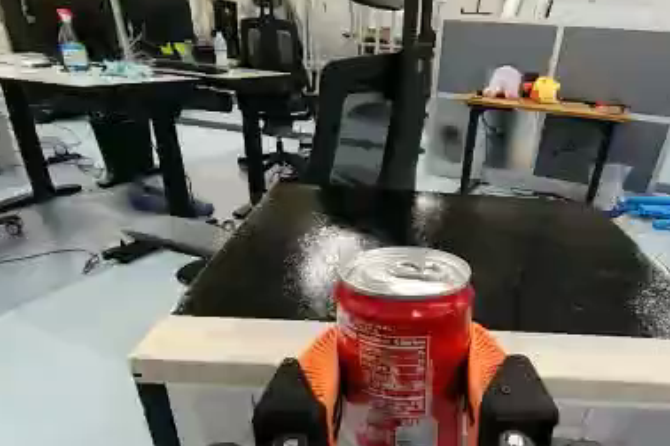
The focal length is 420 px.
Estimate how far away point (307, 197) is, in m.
0.57
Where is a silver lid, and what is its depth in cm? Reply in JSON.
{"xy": [385, 271], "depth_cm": 18.2}
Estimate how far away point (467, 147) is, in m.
3.17
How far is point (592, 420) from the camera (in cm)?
30.9
